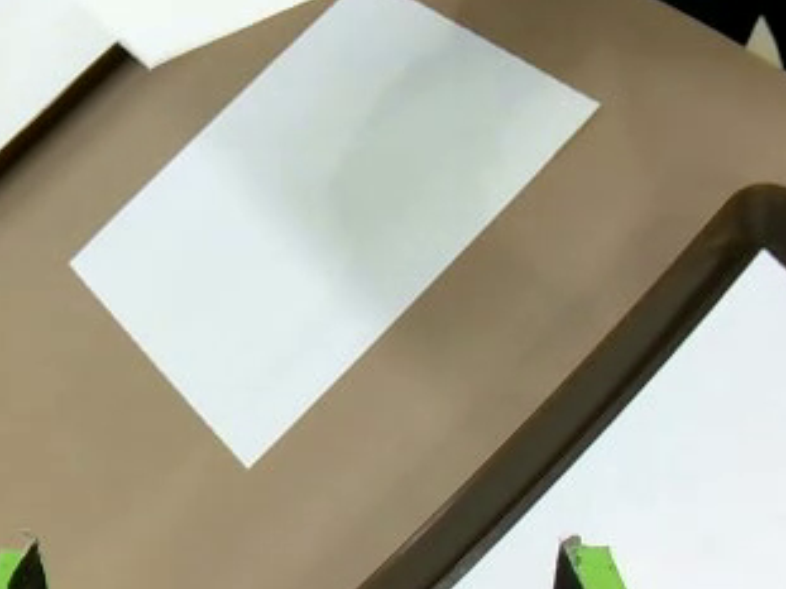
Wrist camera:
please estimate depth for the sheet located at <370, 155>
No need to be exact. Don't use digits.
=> fifty-six centimetres
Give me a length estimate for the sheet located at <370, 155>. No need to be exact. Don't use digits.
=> twenty-nine centimetres
